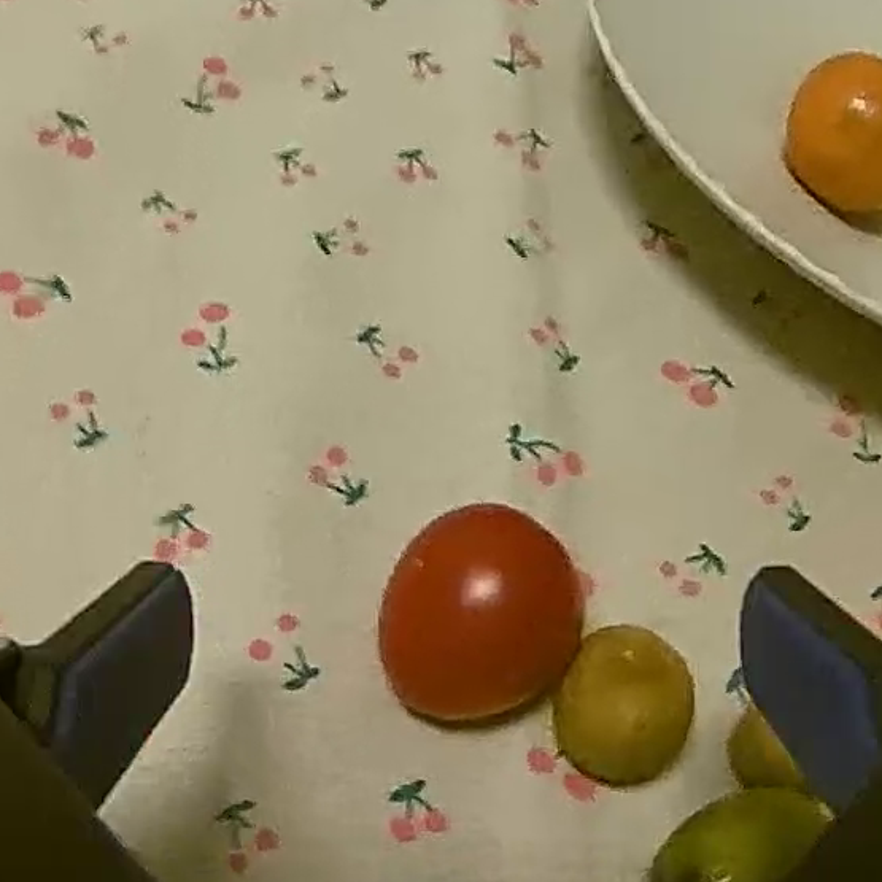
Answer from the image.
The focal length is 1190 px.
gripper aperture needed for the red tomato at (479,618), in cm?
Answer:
It's about 3.4 cm across.
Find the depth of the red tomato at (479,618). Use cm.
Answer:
I'd estimate 18.8 cm.
